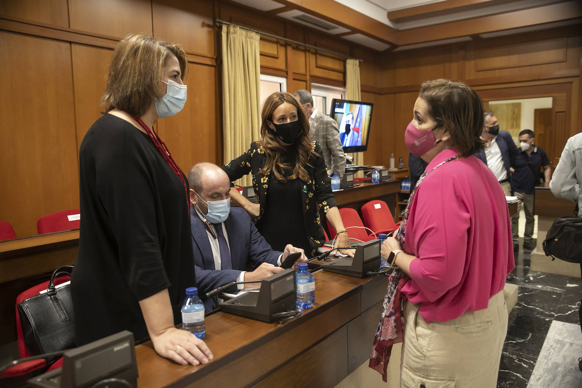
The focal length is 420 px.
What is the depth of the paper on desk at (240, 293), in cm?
162.4
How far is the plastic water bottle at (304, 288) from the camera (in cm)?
149.1
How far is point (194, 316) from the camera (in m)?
1.213
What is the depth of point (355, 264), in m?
1.855
